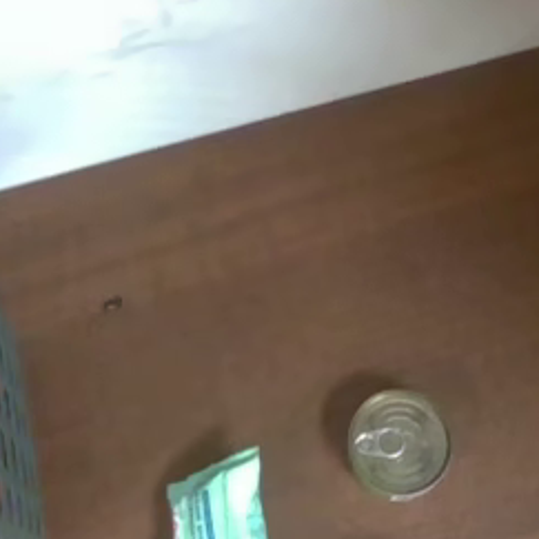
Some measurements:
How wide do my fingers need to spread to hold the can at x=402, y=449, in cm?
roughly 7.3 cm
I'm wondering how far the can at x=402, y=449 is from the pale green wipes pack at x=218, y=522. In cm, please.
roughly 13.8 cm
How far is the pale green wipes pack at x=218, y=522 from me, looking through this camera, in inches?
roughly 19.1 in
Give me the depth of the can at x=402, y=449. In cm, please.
roughly 52.1 cm
